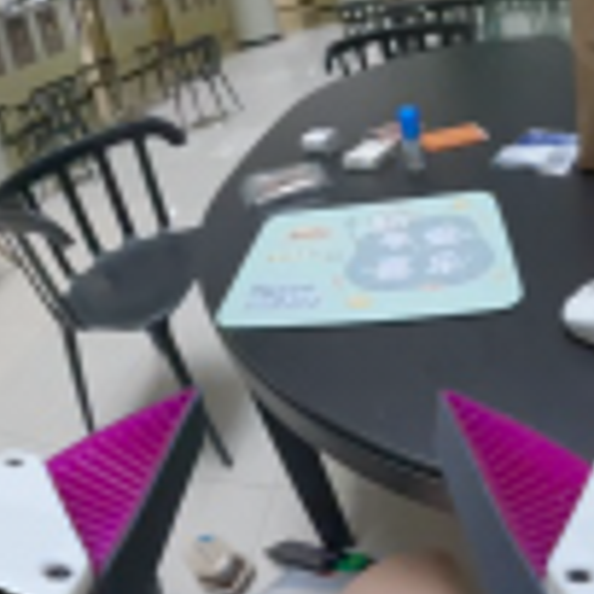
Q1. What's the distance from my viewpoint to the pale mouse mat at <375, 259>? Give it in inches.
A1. Approximately 19 inches

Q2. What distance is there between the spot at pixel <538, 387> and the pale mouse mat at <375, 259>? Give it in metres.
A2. Approximately 0.22 metres

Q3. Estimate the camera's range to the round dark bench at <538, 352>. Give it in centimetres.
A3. Approximately 33 centimetres

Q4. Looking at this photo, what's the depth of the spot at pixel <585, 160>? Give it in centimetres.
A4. Approximately 51 centimetres

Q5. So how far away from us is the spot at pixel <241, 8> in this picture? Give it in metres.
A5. Approximately 7.04 metres

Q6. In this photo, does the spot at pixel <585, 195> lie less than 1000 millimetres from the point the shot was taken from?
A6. Yes

